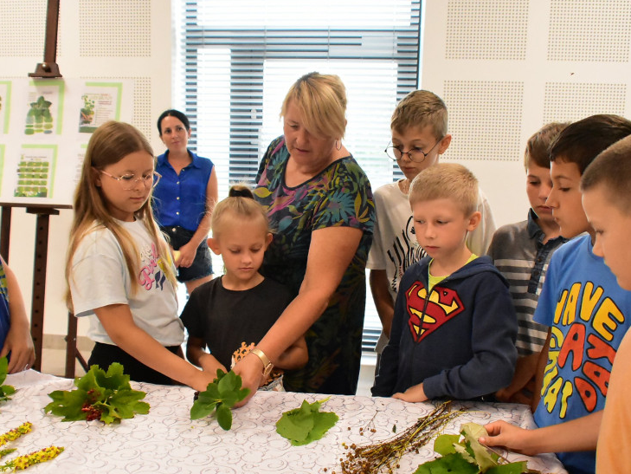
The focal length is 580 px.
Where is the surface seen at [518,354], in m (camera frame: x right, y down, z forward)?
(0.68, 0.39, 1.92)

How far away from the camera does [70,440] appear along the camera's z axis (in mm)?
1323

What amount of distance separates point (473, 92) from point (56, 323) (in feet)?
11.9

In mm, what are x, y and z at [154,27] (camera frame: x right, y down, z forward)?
(-1199, -1556, 4294)

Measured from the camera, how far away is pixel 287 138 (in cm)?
198

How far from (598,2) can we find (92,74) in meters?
3.65

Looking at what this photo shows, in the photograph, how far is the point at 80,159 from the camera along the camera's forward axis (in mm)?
3297

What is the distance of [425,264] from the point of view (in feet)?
6.15

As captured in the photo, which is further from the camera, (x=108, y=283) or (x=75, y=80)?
(x=75, y=80)

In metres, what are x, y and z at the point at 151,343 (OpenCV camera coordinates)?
(-0.49, 0.32, 1.70)

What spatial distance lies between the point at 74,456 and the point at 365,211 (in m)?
1.12

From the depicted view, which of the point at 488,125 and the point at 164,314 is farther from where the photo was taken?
the point at 488,125

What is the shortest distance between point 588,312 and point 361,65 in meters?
3.54

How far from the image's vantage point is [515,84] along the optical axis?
4.01 m

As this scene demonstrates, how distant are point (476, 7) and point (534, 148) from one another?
244cm

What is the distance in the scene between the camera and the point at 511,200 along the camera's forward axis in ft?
13.5

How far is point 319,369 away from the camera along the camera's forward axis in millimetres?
2014

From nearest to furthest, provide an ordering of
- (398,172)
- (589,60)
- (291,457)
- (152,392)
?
(291,457) < (152,392) < (589,60) < (398,172)

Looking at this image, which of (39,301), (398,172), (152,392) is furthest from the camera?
(398,172)

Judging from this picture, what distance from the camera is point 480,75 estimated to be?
4.03 m

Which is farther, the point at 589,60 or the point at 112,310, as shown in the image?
the point at 589,60

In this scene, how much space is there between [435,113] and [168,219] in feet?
8.16

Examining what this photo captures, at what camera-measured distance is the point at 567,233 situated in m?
1.50
